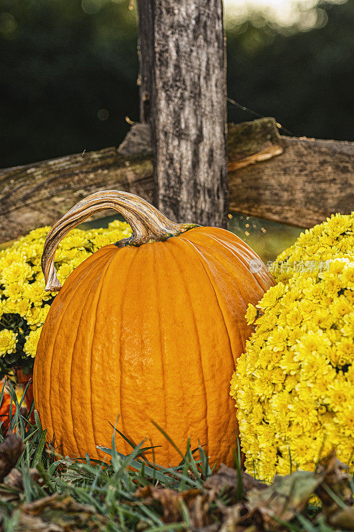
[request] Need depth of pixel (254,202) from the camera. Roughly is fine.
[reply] 1.6 m
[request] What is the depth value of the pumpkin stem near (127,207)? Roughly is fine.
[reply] 1.1 m
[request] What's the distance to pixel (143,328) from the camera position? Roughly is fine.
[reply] 1.0 m
